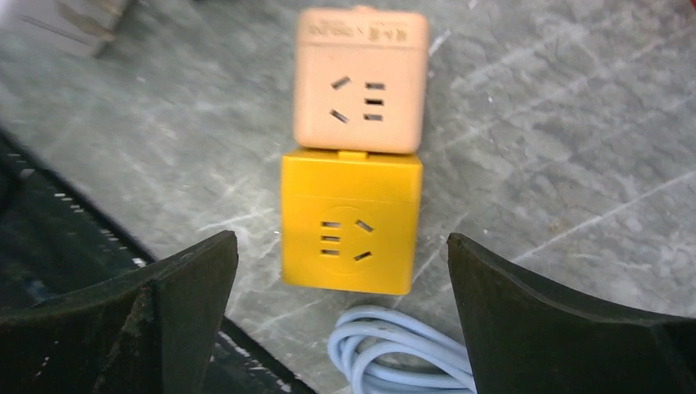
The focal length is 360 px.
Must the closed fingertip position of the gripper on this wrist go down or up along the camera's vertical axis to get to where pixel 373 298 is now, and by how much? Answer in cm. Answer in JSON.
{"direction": "down", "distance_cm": 4.4}

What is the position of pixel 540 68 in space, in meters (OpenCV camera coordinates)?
(0.104, -0.071, 0.197)

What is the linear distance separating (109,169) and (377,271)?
18.5cm

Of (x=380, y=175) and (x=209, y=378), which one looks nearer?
(x=380, y=175)

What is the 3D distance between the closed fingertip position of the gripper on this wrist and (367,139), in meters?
0.044

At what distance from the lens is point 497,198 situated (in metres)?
0.206

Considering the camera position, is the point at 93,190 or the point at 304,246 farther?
the point at 93,190

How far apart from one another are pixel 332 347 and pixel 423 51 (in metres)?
0.168

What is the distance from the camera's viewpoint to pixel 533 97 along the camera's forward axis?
0.653 ft

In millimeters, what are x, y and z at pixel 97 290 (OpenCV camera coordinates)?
(-62, 23, 85)

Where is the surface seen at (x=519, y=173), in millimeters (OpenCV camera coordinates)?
(95, -13, 204)

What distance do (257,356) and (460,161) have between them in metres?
0.177

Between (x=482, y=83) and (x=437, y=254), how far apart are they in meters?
0.101

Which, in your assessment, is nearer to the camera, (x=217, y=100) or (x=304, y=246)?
(x=304, y=246)

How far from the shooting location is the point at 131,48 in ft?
0.700

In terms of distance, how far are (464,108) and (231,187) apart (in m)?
0.146

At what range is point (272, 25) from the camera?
0.675ft

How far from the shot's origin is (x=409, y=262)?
6.02 inches

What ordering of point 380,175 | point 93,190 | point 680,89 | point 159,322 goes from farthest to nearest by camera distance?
point 93,190, point 680,89, point 380,175, point 159,322

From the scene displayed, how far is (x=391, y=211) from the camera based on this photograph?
0.147 metres

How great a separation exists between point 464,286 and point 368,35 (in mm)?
104

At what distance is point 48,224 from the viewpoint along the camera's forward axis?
8.93 inches

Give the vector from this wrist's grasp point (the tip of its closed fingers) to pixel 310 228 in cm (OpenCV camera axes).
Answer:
(-1.3, -0.5, 0.3)

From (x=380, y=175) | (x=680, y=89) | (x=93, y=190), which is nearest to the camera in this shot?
(x=380, y=175)

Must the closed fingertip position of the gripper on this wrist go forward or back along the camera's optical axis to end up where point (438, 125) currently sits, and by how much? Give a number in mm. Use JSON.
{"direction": "forward", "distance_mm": 55}

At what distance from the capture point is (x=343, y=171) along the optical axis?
0.146 metres

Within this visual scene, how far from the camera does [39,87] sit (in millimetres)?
220
